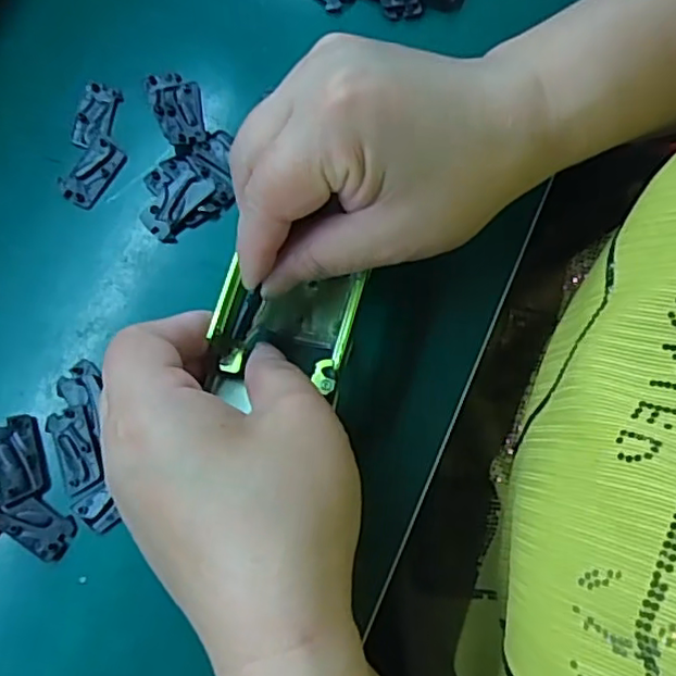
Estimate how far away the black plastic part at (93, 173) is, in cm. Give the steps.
Edge pixels: (115, 143), (69, 201)
Real span ≈ 3.4 cm
Apparent span = √((115 - 69)² + (201 - 143)²) = 74 px
Focal length ≈ 680 px
Depth = focal length · real span / apparent span = 680 · 3.4 / 74 = 31.2 cm
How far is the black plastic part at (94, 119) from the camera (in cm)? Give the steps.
Edge pixels: (104, 84), (82, 149)
Real span ≈ 3.2 cm
Apparent span = √((104 - 82)² + (149 - 84)²) = 69 px
Depth = focal length · real span / apparent span = 680 · 3.2 / 69 = 31.5 cm
